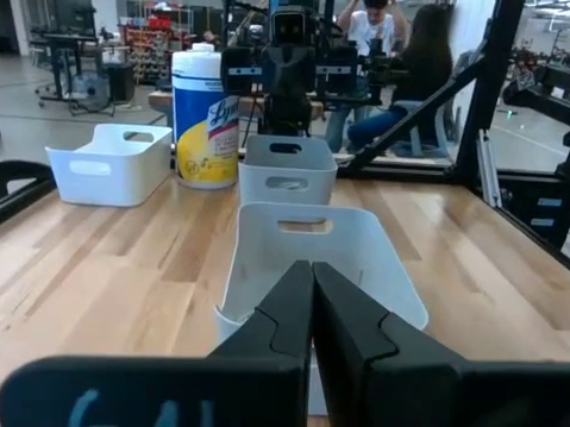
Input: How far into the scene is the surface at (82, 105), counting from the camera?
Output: 471.2 centimetres
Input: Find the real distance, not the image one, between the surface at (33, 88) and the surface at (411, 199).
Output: 584.7 centimetres
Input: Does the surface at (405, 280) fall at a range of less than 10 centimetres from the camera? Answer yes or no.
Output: no
